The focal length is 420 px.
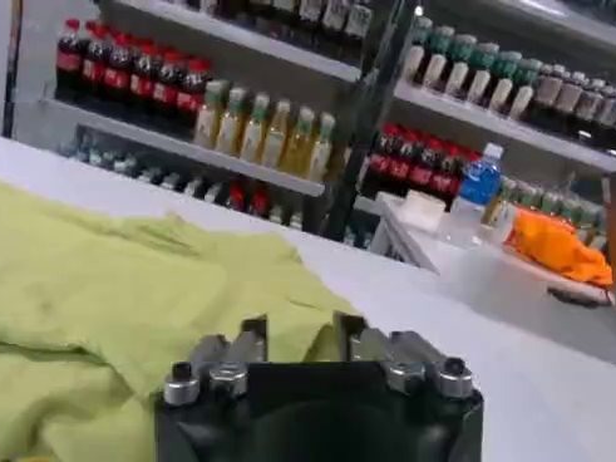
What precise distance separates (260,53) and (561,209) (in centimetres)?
116.3

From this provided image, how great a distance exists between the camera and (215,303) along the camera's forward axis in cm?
33.7

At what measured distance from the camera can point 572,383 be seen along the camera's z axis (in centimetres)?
42.1

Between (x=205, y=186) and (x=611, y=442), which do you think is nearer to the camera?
(x=611, y=442)

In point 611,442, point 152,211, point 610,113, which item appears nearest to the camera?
point 611,442

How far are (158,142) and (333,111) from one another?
2.183ft

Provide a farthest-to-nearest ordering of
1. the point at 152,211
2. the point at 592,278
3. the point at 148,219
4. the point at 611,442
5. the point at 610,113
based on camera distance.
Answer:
the point at 610,113 > the point at 592,278 > the point at 152,211 > the point at 148,219 > the point at 611,442

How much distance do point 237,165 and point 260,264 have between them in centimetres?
87.1

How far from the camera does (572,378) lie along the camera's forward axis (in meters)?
0.43

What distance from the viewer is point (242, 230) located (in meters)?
0.52

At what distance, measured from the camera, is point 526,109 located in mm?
1344

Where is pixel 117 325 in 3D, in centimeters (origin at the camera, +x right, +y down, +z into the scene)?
(-12.4, 6.1, 26.4)

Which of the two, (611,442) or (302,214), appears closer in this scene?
(611,442)

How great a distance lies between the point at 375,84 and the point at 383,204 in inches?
12.62

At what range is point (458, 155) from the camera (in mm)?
1359

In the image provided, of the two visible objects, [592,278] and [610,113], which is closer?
[592,278]

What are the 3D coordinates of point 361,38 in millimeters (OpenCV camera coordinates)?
(158, -568, 1239)

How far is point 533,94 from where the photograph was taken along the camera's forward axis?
1.31 meters

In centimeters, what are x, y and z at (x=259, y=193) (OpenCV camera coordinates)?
(-16.5, -12.3, 139.2)

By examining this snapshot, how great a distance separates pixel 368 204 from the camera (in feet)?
4.27

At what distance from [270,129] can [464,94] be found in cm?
61.7

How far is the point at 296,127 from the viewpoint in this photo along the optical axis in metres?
1.28

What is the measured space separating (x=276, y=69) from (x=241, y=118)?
0.36 meters
